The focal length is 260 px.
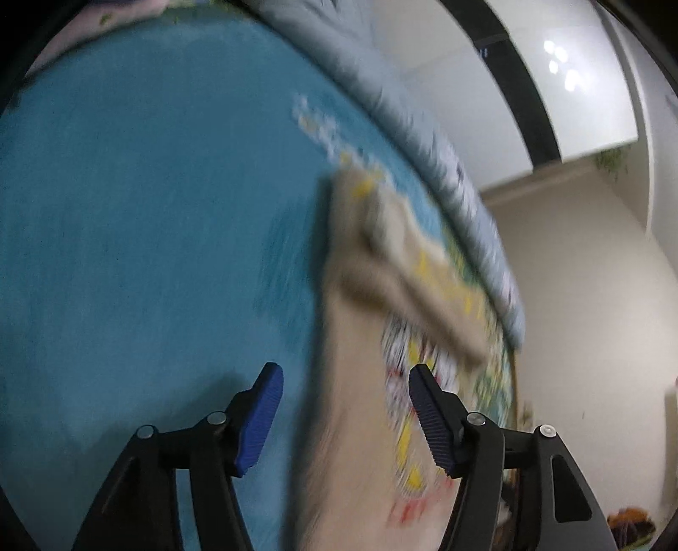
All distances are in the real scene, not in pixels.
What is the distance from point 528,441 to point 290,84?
1.296ft

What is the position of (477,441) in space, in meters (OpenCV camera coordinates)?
(0.041, 0.044, 0.063)

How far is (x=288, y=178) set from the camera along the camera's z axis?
20.0 centimetres

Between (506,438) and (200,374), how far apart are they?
132 mm

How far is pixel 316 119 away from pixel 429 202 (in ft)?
1.042

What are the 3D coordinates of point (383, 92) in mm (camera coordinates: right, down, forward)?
(76, -387, 374)

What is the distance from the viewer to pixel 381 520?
138 mm

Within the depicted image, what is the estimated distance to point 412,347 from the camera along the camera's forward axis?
23.9cm

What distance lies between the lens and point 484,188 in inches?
66.01

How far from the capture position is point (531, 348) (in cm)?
182.6

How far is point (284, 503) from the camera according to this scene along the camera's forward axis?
4.45 inches

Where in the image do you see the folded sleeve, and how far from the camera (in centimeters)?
(402, 271), 19.7 centimeters

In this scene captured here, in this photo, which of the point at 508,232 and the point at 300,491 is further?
the point at 508,232

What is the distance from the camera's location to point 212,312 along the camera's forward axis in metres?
0.123

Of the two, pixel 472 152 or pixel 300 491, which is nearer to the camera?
pixel 300 491

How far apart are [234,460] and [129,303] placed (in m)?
0.085

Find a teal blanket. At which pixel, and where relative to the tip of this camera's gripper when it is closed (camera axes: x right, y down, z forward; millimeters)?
(148, 212), offset (-103, -80, -26)

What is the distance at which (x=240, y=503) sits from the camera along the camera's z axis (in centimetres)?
9.6

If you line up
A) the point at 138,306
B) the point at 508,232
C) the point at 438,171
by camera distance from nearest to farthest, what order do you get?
1. the point at 138,306
2. the point at 438,171
3. the point at 508,232
